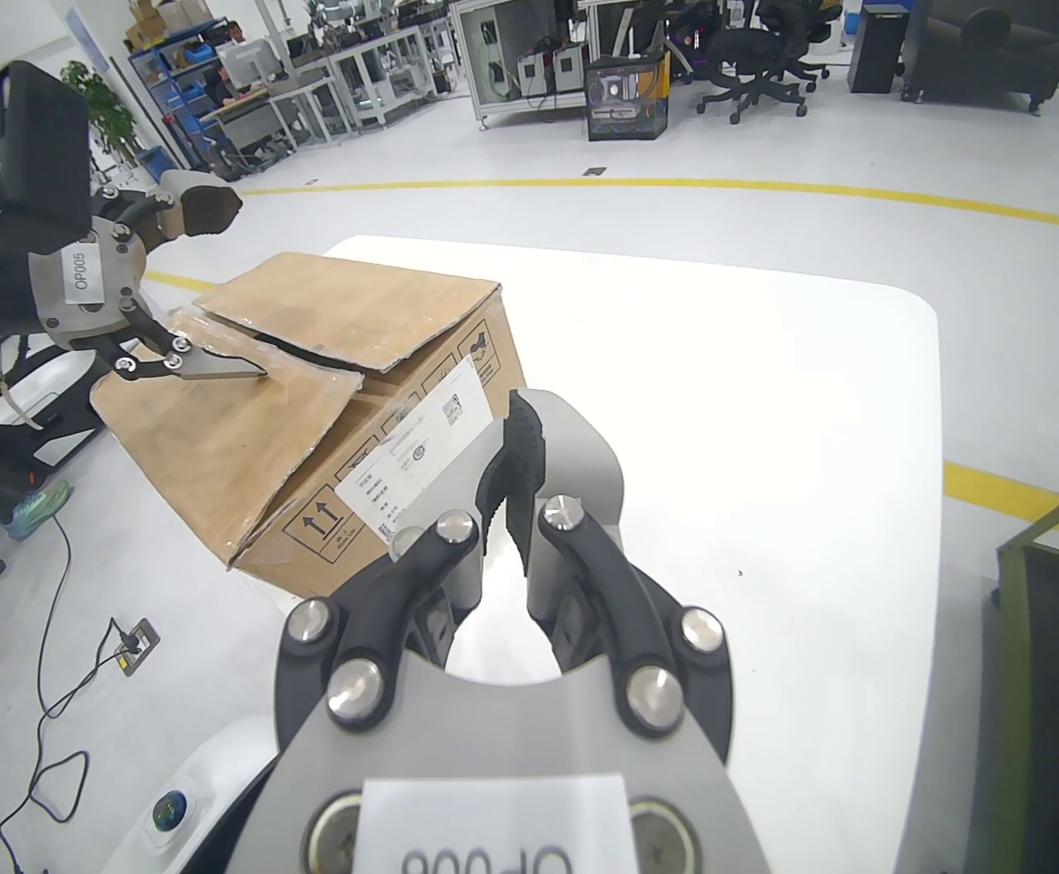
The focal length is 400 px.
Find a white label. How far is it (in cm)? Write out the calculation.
Position in the image: (413, 456)
Edges: (360, 518), (483, 392)
Size in pixels = √((483 - 360)² + (518 - 392)²) = 176 px
Physical size ≈ 12.6 cm
Distance from the camera = focal length · physical size / size in pixels = 400 · 12.6 / 176 = 28.6 cm
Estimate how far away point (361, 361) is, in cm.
24.9
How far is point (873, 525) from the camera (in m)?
0.278
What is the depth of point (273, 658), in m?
0.948
